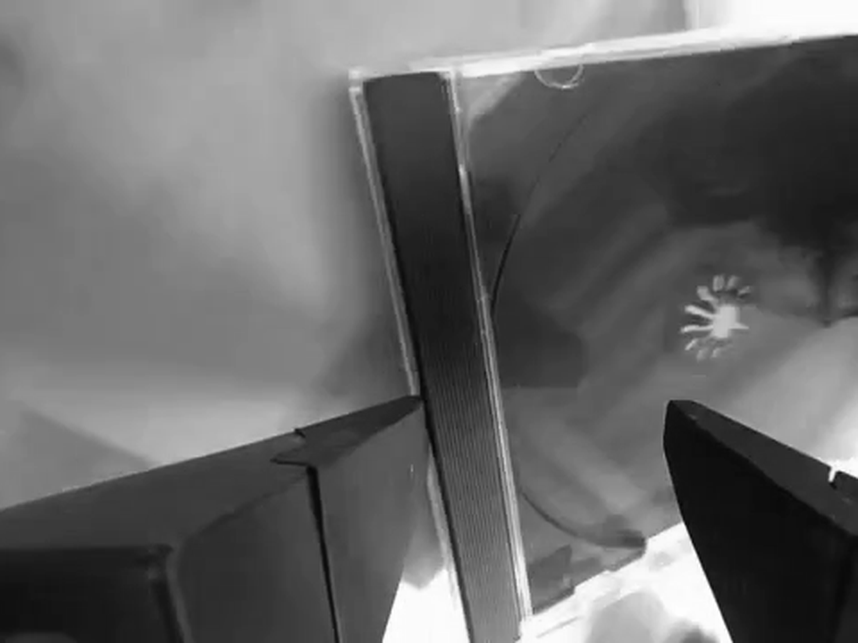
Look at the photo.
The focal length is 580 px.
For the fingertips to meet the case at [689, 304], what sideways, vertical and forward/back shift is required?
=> Right by 1.6 in, then up by 0.3 in, then forward by 1.8 in
